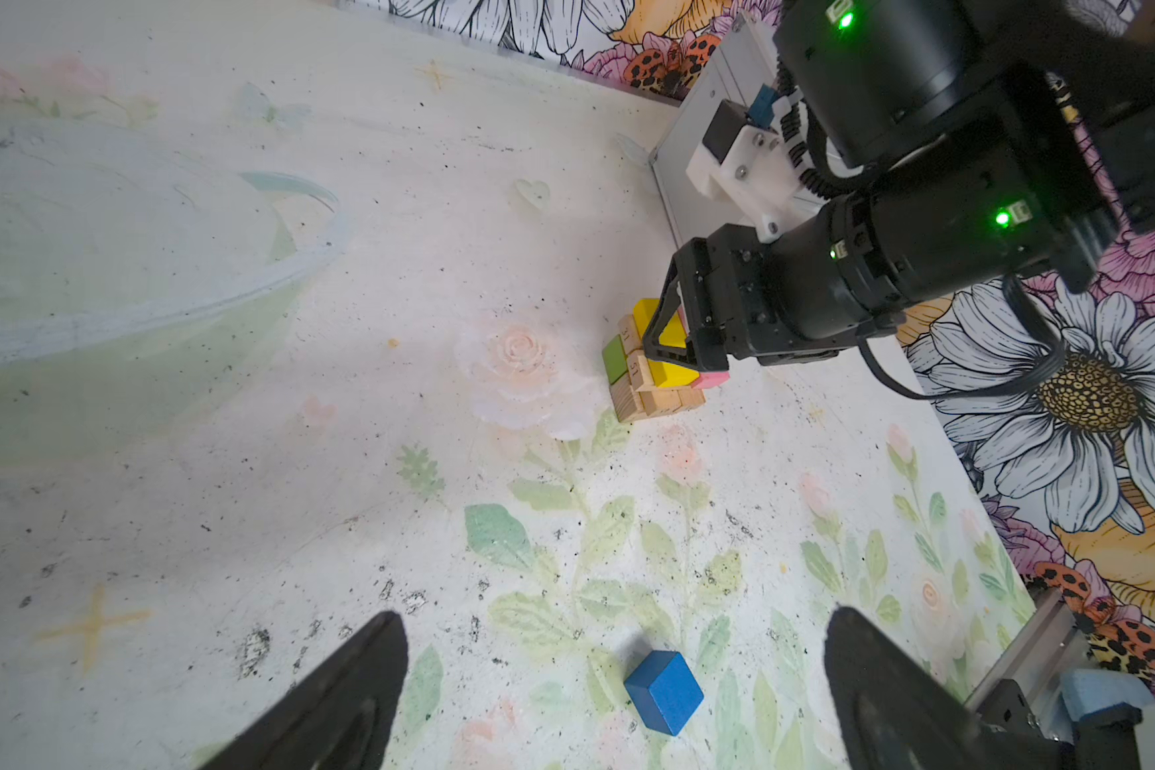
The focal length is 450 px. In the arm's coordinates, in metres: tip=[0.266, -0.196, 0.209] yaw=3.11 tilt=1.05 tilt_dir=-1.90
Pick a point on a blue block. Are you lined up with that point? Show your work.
Blue block: at (664, 692)
Going straight down, the gripper lands at: (450, 650)
Offset right in the image ≈ 0.120 m
Offset up in the image ≈ -0.021 m
Image right, in the arm's axes = (cos(yaw), sin(yaw)) = (cos(3.11), sin(3.11)) = (-1.000, 0.032)
Image up, in the arm's axes = (-sin(yaw), cos(yaw)) = (-0.032, -1.000)
Move = offset right × image right + offset up × image up = 0.120 × (-1.000, 0.032) + (-0.021) × (-0.032, -1.000) = (-0.119, 0.025) m
Goal = tip + move = (0.266, -0.196) + (-0.119, 0.025) = (0.147, -0.171) m
Distance to move = √((-0.119)² + 0.025²) = 0.122 m
Lined up (within 0.02 m)? 0.122 ≥ 0.02, so no
